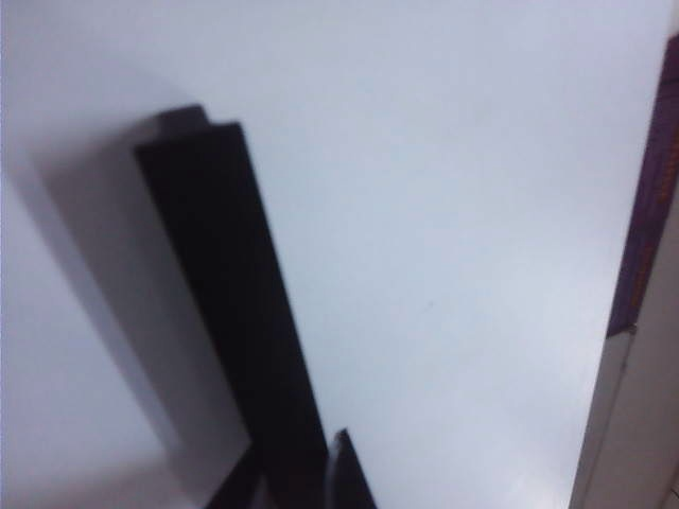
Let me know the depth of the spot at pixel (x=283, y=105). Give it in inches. 2.7 inches.
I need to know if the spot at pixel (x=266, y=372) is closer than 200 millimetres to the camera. Yes.
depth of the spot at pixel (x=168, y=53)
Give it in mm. 61 millimetres.
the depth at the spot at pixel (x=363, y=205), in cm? 8.1 centimetres.
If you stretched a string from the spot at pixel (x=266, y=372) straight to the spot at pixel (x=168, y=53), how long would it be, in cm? 4.8 centimetres.
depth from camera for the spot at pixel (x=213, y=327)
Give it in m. 0.072 metres.
